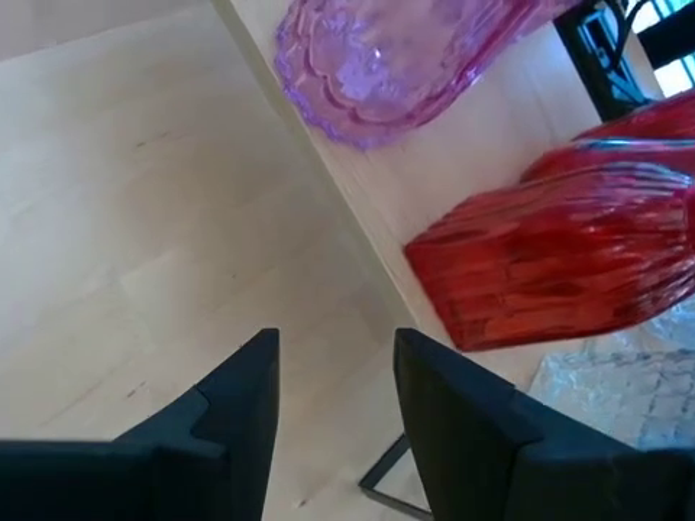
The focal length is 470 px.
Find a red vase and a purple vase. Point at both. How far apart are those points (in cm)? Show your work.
Red vase: at (572, 252), depth: about 14.5 cm
Purple vase: at (380, 60), depth: about 16.6 cm
Gap in the image plane: about 8.9 cm
Depth gap = 16.6 - 14.5 = 2.1 cm
Total distance = sqrt(gap in the image plane^2 + depth gap^2) = sqrt(8.9^2 + 2.1^2) = 9.1 cm
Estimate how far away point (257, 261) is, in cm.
31.6
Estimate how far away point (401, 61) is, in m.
0.165
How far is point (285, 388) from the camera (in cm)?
31.1
